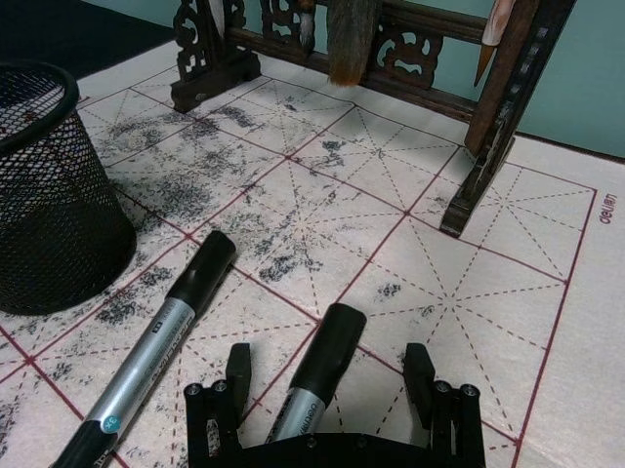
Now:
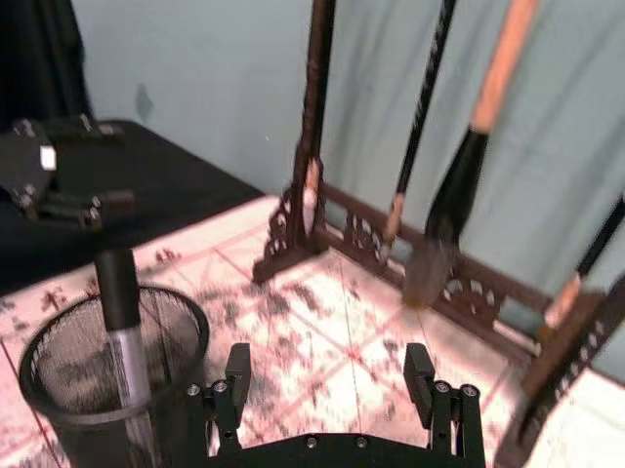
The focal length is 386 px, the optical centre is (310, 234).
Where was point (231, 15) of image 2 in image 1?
out of view
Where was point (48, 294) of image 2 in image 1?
out of view
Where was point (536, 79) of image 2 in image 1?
out of view
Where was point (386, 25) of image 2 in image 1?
out of view
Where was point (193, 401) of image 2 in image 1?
on the gripper
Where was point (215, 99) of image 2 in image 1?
out of view
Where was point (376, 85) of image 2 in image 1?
out of view
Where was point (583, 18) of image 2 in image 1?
out of view
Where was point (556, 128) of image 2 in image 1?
out of view
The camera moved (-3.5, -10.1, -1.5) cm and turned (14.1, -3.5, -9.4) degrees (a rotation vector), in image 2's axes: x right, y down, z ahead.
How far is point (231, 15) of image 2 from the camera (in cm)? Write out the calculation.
In image 1: out of view, so can't triangulate
Estimated depth ≈ 54.9 cm
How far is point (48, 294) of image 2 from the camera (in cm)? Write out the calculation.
In image 1: out of view, so can't triangulate
Estimated depth ≈ 40.2 cm
